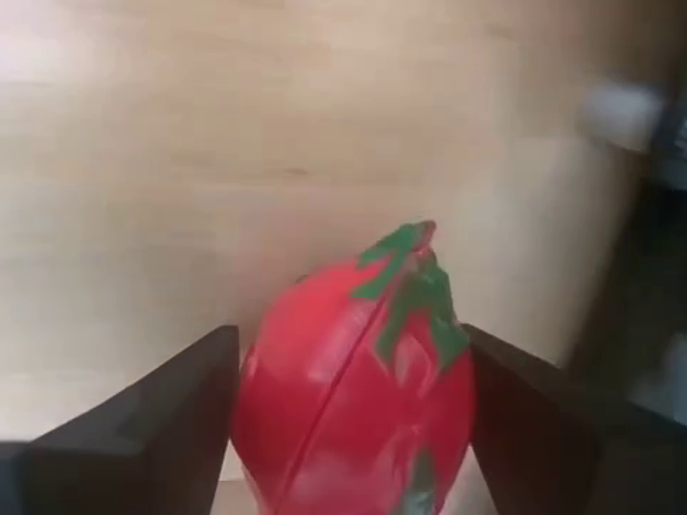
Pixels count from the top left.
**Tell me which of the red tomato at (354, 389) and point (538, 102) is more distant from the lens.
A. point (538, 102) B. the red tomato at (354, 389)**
A. point (538, 102)

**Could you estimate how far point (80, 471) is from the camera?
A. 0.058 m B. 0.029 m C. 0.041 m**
C. 0.041 m

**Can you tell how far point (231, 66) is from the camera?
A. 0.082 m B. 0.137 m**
A. 0.082 m

